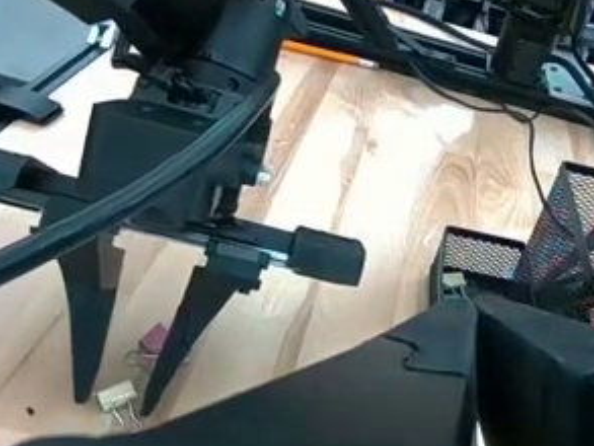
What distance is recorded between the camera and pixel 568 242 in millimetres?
345

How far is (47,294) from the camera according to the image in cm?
35.7

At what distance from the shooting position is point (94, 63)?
549mm

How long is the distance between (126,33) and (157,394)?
15.9 centimetres

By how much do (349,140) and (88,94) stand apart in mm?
197

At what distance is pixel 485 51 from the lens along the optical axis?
0.671m

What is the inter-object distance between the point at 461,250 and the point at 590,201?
0.272 feet

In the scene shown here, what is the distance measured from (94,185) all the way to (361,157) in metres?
0.268

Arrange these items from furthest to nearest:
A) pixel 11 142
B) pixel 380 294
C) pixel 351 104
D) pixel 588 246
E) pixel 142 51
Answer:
pixel 351 104, pixel 11 142, pixel 380 294, pixel 588 246, pixel 142 51

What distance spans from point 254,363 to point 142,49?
0.158 meters

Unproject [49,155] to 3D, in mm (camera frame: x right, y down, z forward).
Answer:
(-155, -44, 448)

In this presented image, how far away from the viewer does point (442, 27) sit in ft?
2.397

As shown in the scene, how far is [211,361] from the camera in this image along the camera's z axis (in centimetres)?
33.6

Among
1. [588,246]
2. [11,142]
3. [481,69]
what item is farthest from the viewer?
[481,69]

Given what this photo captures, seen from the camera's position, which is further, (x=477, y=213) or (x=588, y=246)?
(x=477, y=213)

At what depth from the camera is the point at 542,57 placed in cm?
60.3

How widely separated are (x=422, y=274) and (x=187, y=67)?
0.199 m

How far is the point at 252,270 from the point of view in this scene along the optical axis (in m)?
0.302

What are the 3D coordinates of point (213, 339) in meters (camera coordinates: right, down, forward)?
(-0.041, 0.060, 0.348)

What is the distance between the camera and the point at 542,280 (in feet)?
1.182

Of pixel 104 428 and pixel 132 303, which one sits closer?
pixel 104 428

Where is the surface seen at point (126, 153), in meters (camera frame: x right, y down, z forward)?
(-0.064, -0.027, 0.267)

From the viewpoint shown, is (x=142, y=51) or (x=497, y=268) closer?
(x=142, y=51)
